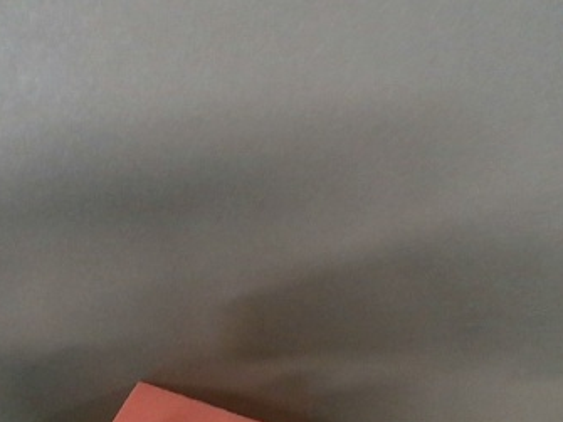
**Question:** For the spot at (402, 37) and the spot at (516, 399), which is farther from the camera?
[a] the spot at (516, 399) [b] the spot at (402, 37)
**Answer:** [a]

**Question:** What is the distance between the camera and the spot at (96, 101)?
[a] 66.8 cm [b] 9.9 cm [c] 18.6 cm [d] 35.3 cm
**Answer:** [c]

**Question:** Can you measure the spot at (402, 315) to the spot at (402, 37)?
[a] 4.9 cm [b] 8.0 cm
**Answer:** [b]

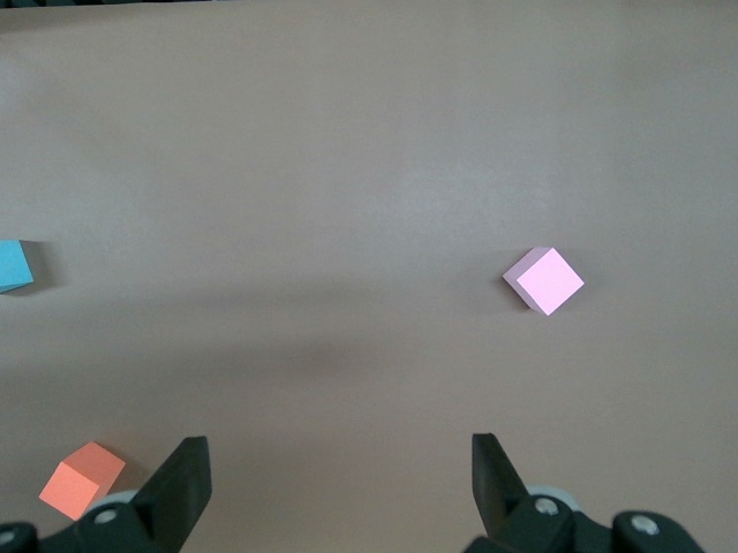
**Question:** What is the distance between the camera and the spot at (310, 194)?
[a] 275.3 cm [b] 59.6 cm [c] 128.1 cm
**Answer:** [b]

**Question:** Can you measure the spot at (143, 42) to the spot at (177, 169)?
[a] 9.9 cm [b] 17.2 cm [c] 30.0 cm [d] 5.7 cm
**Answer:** [b]

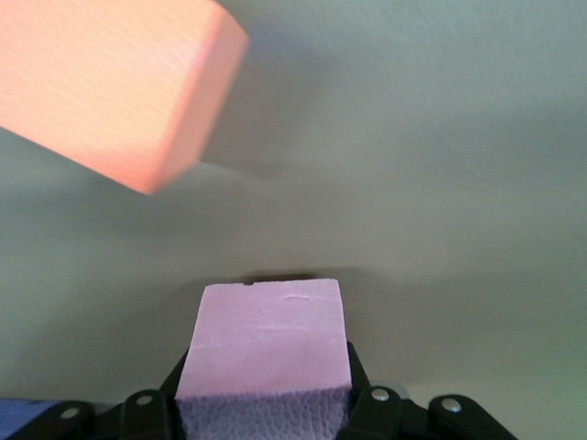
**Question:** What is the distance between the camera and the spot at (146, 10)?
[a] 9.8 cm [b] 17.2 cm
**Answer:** [a]

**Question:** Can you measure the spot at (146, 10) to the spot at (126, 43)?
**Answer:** 1.0 cm

